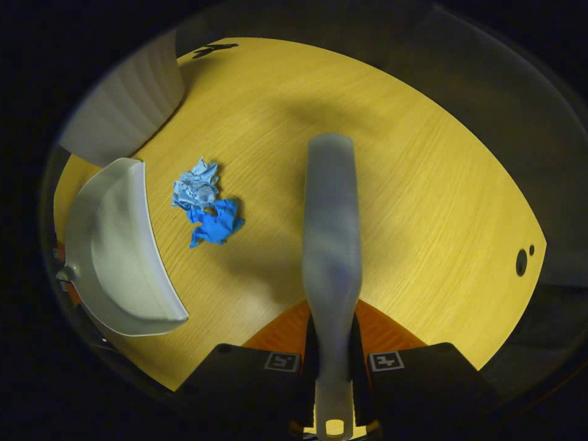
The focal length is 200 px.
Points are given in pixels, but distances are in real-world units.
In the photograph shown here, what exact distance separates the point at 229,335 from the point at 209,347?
4.0cm

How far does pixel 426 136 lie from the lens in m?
0.171

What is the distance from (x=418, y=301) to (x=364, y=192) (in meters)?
0.132

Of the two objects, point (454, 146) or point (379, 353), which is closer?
point (379, 353)

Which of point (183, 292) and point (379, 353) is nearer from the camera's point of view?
point (379, 353)

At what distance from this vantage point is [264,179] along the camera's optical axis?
0.167 metres

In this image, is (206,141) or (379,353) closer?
(379,353)

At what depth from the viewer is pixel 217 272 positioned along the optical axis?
0.535ft

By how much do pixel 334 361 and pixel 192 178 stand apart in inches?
7.57

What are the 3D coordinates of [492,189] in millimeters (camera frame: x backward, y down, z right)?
(-158, -52, 263)

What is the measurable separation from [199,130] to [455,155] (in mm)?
304

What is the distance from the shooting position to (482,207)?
15.5 cm

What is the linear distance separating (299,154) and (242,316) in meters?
0.177

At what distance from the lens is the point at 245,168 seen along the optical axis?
0.169 meters

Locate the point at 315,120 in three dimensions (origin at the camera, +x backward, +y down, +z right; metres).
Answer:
(-0.174, -0.114, 0.018)

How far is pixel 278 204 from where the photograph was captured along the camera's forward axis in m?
0.165

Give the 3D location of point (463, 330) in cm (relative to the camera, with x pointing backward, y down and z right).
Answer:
(-13.9, 16.4, 21.0)

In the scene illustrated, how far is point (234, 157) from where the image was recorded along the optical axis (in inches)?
6.71

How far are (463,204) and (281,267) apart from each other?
211mm

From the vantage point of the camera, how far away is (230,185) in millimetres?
169

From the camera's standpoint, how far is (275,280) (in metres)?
0.161
